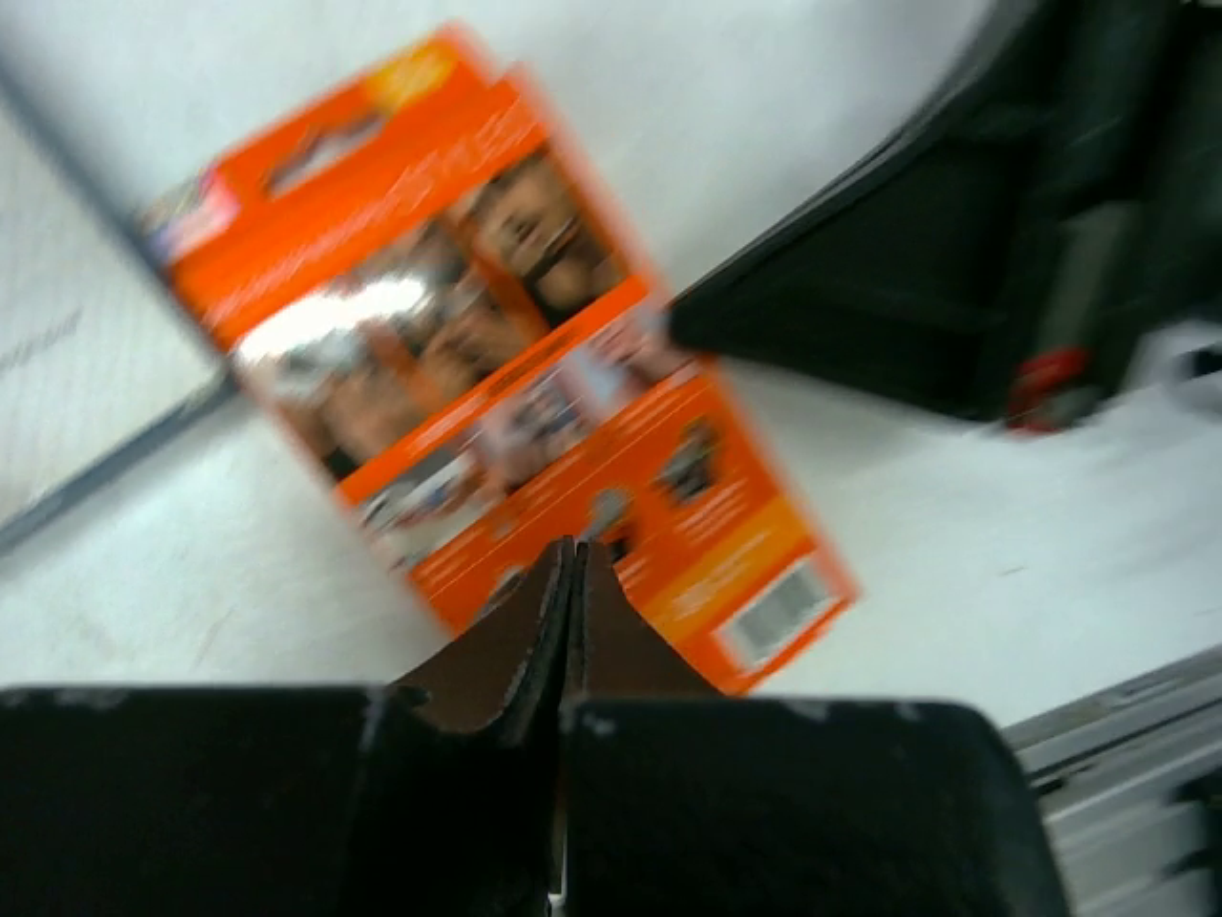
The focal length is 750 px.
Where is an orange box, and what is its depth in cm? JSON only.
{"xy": [430, 295], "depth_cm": 17.9}
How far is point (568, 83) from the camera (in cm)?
21.7
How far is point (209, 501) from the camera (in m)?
0.20
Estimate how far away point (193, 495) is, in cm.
19.5
